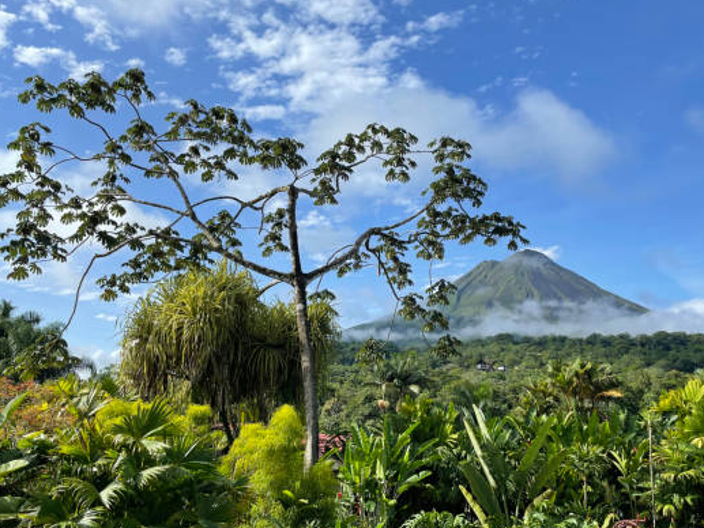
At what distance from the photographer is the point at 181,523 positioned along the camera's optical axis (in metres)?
4.43

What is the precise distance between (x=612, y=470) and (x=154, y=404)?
8559 mm

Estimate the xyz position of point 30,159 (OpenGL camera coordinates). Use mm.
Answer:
(-5851, 1898, -9989)

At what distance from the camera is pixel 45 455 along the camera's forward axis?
15.8ft

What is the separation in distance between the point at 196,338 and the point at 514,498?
610 cm

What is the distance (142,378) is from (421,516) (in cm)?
636

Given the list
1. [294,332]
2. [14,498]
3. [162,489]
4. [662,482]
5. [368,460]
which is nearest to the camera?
[14,498]

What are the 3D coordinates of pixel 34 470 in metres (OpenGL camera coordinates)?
(-2.77, -1.81, -4.76)

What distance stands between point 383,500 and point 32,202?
329 inches

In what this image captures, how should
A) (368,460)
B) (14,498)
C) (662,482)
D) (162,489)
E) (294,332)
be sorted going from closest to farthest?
1. (14,498)
2. (162,489)
3. (368,460)
4. (662,482)
5. (294,332)

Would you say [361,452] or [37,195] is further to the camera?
[37,195]

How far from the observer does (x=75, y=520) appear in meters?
3.89

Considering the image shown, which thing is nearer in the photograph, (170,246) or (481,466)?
(481,466)

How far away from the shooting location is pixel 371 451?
7655mm

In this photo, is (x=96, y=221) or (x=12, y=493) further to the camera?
(x=96, y=221)

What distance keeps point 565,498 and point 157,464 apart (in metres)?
6.83

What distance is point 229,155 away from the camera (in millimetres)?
11083

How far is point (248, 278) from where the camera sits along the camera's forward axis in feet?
36.7

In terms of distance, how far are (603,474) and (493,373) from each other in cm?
5343

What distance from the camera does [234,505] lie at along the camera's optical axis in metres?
4.63

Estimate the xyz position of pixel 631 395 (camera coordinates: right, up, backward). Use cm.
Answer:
(1729, -814, -3192)

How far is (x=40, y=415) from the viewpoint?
319 inches

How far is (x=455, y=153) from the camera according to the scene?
10269 mm
